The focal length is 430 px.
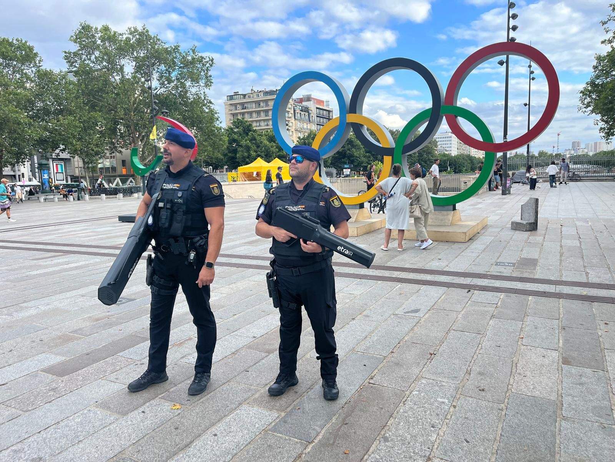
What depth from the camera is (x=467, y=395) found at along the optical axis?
312 centimetres

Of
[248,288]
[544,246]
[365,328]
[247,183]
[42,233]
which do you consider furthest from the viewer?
[247,183]

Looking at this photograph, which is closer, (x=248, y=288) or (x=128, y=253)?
(x=128, y=253)

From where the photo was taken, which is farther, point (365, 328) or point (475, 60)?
point (475, 60)

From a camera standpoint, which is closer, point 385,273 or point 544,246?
point 385,273

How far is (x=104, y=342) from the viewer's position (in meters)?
4.28

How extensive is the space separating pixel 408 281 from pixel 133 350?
3.80 metres

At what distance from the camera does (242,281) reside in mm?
6492

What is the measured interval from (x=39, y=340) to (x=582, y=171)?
130 feet

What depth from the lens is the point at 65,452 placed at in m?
2.59

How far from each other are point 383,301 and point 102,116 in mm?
40174

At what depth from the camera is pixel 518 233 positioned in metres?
9.97

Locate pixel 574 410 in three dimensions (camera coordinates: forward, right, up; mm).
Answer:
(2902, 1792, -1203)

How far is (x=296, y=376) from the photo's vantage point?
3.45 m

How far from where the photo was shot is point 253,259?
26.3 ft

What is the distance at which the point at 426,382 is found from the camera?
3318 millimetres

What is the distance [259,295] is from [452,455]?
3.61 meters

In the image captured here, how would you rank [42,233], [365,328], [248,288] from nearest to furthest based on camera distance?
[365,328] < [248,288] < [42,233]

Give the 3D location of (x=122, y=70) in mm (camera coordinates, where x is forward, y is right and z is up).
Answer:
(39531, -16947, 14694)

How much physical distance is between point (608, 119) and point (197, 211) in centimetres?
3324

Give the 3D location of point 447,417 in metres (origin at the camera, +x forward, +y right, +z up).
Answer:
(2.86, 0.93, -1.23)

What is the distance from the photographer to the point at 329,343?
10.2ft

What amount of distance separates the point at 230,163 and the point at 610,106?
2000 inches
